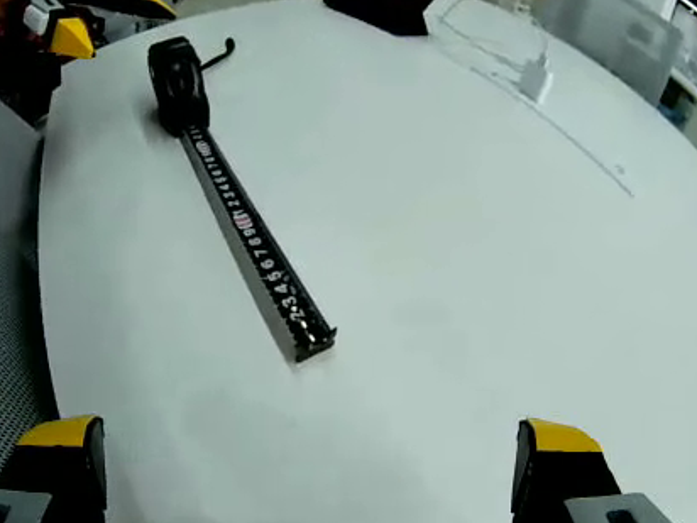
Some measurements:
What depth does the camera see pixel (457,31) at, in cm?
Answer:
51.1 cm
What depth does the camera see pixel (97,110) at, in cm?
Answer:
31.0 cm
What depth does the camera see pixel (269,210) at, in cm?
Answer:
24.8 cm
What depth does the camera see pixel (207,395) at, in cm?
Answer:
17.5 cm
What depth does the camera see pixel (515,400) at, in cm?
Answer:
19.1 cm
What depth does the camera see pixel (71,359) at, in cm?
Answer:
16.9 cm
